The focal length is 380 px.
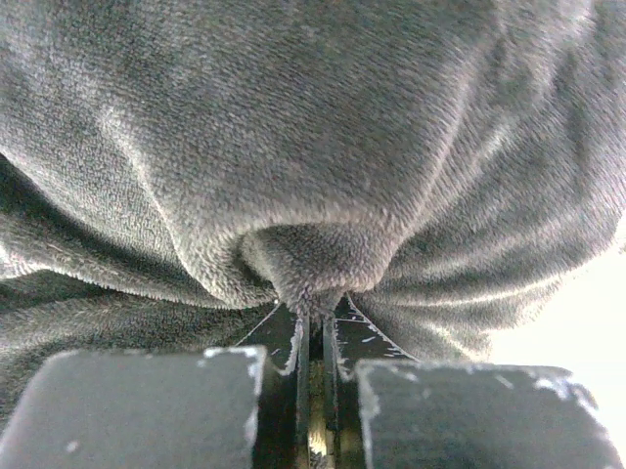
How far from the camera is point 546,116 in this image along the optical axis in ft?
0.392

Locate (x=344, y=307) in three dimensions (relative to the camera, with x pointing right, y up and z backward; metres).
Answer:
(0.008, -0.020, -0.107)

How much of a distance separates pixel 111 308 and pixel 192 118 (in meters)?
0.092

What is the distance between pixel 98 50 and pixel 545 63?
0.128 m

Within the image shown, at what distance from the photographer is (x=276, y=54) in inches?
3.94

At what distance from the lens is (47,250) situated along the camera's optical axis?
131mm

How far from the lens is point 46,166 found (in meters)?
0.118

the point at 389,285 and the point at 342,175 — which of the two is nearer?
the point at 342,175

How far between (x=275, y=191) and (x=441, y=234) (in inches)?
2.53

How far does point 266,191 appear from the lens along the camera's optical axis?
0.338 feet

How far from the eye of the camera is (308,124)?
103 mm

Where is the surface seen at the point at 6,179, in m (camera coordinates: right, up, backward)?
(-0.108, 0.019, -0.131)

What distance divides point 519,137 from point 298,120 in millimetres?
71

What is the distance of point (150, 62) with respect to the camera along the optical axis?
0.102 metres

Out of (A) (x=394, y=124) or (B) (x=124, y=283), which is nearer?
(A) (x=394, y=124)

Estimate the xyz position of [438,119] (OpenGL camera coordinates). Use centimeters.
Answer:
(3.4, 3.3, -10.7)

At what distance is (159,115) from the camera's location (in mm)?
104

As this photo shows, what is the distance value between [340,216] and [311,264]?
0.053 feet

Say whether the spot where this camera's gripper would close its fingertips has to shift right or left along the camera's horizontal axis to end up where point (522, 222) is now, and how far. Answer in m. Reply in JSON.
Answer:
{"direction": "right", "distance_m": 0.070}

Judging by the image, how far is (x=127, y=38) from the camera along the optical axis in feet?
0.331

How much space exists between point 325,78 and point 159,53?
0.045 meters

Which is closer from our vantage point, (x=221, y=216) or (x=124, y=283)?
(x=221, y=216)

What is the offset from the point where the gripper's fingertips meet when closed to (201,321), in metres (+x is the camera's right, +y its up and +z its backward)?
(-0.047, -0.016, -0.003)

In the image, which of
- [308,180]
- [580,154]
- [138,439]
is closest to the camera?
[138,439]

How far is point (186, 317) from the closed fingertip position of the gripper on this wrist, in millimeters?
55

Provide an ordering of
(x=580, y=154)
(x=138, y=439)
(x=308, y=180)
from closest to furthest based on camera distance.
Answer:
(x=138, y=439) < (x=308, y=180) < (x=580, y=154)
